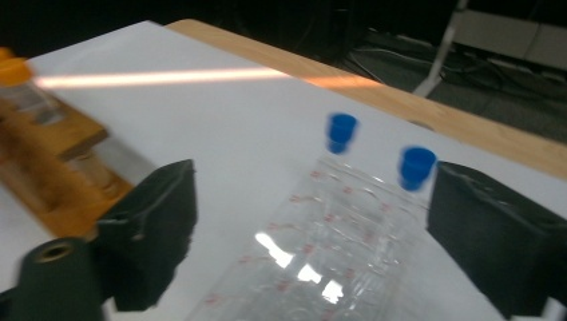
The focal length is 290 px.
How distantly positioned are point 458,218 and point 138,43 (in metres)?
0.57

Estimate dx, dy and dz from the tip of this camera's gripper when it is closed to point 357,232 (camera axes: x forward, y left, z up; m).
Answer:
(0.051, -0.033, -0.034)

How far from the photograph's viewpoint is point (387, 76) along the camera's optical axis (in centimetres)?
165.5

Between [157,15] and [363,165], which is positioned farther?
[157,15]

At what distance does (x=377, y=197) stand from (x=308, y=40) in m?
1.50

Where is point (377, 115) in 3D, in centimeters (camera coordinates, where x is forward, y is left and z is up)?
(35.7, -11.6, 5.5)

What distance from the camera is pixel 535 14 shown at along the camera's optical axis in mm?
1479

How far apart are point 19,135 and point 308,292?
346 millimetres

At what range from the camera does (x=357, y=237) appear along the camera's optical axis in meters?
0.16

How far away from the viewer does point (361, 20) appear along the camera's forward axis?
5.535 feet

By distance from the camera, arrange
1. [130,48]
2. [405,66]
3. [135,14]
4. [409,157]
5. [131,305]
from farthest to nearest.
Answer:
[405,66]
[135,14]
[130,48]
[409,157]
[131,305]

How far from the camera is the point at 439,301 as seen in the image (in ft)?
0.67

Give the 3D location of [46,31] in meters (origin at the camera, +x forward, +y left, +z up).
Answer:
(1.030, 0.844, 0.459)

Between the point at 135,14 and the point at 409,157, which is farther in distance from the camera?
the point at 135,14

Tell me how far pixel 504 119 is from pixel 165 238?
1.72m

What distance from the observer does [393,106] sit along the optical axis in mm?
407

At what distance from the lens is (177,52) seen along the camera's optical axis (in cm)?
47.7

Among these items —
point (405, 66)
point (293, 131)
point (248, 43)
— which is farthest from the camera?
point (405, 66)

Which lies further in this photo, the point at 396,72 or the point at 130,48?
the point at 396,72

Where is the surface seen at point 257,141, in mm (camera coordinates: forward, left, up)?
(324, 28, 21)

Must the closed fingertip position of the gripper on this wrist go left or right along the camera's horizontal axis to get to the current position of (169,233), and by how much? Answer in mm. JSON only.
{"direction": "left", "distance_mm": 37}

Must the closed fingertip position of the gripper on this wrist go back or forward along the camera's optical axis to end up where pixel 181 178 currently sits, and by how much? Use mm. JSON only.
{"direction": "back", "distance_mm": 33}

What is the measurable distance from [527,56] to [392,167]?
1.47m

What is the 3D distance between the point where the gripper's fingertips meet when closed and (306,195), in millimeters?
74

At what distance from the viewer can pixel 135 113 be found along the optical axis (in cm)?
36.1

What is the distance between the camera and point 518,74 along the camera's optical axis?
167.8 cm

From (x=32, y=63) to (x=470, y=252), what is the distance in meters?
0.60
